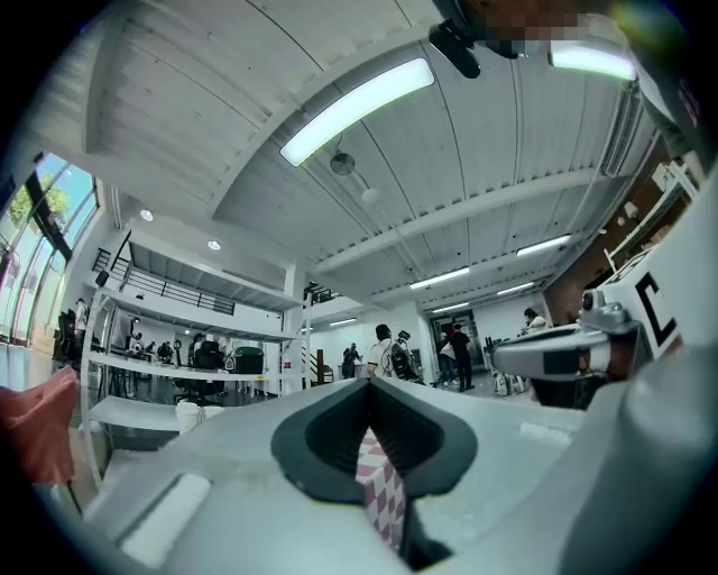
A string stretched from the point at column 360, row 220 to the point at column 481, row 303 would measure 530 centimeters.
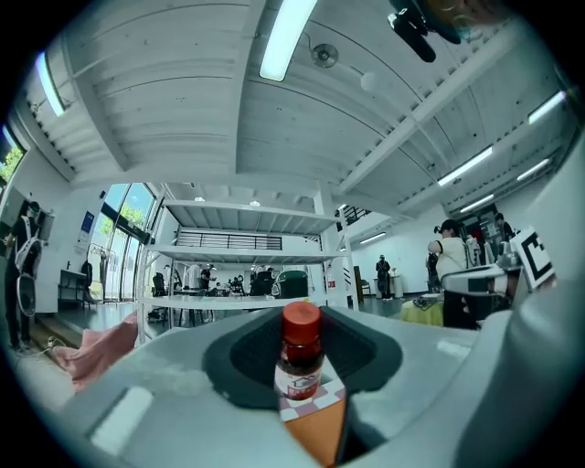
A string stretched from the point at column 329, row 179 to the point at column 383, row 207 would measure 160 centimeters.
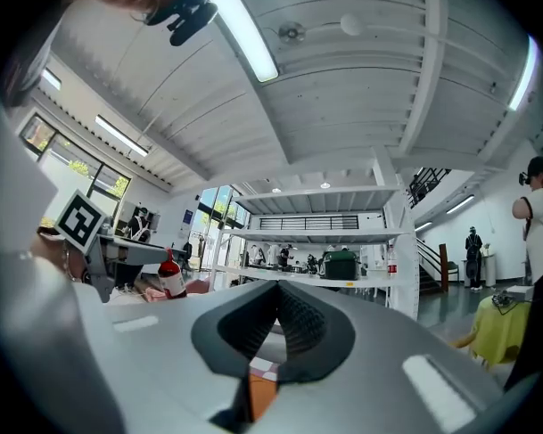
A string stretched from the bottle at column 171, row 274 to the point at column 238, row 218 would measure 755 centimeters.
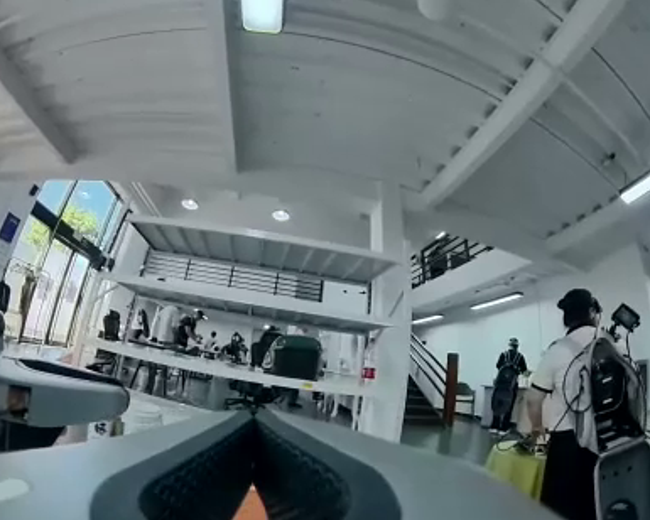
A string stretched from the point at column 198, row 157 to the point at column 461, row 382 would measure 584 centimeters.
